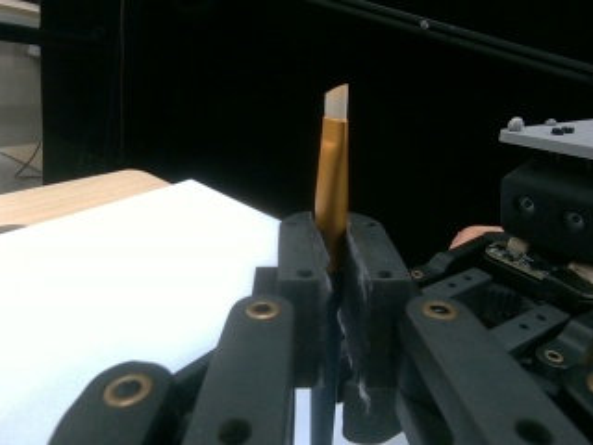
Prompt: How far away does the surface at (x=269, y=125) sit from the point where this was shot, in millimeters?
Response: 1294 mm

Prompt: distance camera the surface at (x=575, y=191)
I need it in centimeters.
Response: 16.0 cm

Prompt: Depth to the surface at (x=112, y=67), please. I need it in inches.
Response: 52.0 in

